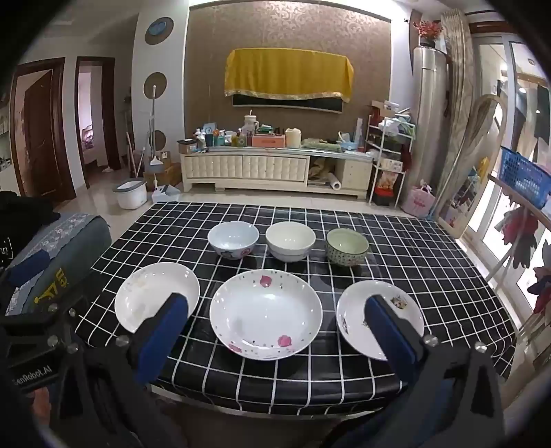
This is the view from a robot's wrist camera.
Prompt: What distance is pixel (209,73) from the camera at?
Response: About 154.1 centimeters

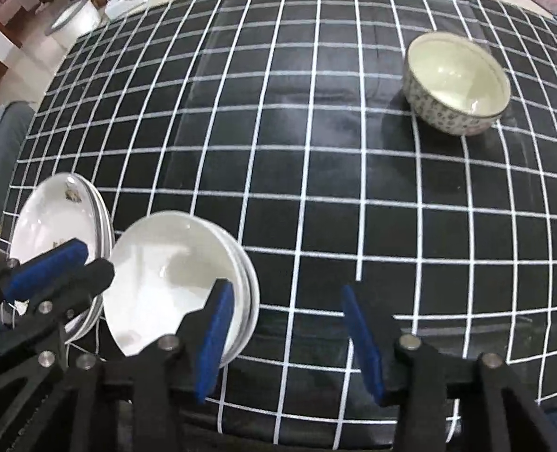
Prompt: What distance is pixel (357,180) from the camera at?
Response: About 24.0 centimeters

